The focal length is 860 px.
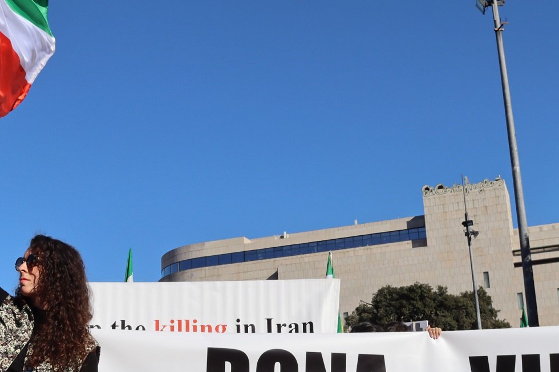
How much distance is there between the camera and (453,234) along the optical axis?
7971 cm

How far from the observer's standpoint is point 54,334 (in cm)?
292

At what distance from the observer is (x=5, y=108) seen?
483 centimetres

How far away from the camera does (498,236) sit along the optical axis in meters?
78.8

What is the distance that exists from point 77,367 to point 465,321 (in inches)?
2140

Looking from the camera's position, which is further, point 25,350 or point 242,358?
point 242,358

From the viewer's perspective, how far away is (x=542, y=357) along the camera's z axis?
4806 mm

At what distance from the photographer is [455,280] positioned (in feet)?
258

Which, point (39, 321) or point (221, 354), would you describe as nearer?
point (39, 321)

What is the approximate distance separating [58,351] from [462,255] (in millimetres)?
78002

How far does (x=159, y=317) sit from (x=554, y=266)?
7233cm

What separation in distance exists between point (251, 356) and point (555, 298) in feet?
248

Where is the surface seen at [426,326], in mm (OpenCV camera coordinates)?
(910, 877, 5361)

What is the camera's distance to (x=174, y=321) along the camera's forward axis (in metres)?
9.38

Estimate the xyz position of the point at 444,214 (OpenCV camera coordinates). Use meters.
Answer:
(15.23, 2.69, 80.68)

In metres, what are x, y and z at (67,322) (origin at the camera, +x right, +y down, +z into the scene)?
(-0.75, 0.48, 2.96)

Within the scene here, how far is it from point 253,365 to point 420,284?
52.7m

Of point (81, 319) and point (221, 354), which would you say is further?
point (221, 354)

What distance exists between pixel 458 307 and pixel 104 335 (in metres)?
52.2

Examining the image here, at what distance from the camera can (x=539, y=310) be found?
7597 cm

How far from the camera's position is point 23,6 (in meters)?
5.25
